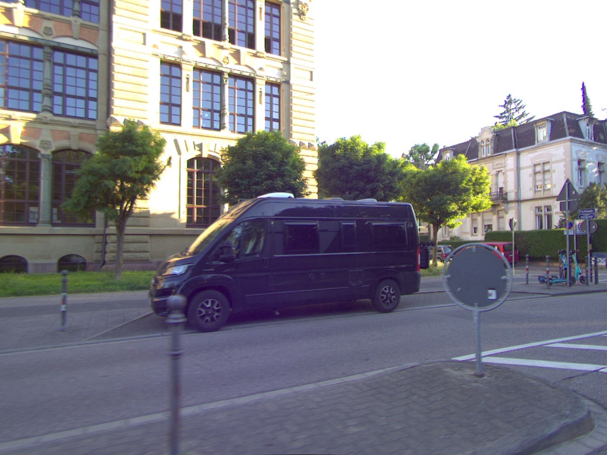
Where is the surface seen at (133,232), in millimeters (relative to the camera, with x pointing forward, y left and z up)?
(17330, 7856, -213)

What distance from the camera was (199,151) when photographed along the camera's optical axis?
62.4ft

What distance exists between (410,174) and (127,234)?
46.9 ft

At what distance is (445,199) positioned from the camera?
17.8 metres

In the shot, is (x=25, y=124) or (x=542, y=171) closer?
(x=25, y=124)

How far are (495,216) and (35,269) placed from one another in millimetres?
38591

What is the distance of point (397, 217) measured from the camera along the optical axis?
8732 millimetres

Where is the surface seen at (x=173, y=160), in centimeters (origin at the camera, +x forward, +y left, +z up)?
(1846, 637, 315)

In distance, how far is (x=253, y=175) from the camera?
13.7 m

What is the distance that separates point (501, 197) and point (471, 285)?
3843 centimetres

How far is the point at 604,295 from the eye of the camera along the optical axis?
10369 millimetres

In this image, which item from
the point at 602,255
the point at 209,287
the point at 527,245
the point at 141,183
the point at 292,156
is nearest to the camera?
the point at 209,287

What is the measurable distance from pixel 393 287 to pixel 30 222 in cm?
1666

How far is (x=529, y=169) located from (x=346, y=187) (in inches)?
1086

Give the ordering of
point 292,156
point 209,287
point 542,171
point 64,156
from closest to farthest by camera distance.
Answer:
point 209,287
point 292,156
point 64,156
point 542,171

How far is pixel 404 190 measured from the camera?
1903cm

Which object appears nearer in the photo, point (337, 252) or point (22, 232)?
point (337, 252)

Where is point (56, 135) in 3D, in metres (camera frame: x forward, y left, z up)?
(17.15, 11.26, 4.02)

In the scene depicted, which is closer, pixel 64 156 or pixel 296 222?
pixel 296 222

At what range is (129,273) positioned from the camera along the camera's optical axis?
42.0 feet

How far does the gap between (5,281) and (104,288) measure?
3.09 meters

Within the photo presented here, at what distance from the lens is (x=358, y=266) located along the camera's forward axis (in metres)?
8.22

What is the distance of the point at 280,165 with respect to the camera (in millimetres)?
13818
